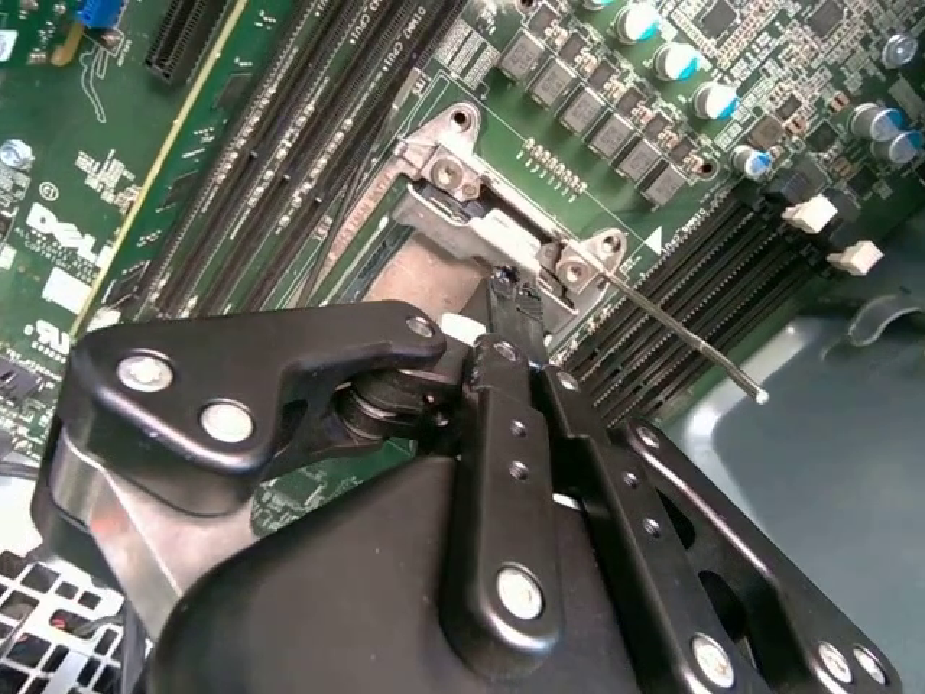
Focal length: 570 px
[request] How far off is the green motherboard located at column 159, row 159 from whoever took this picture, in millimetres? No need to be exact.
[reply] 126 mm
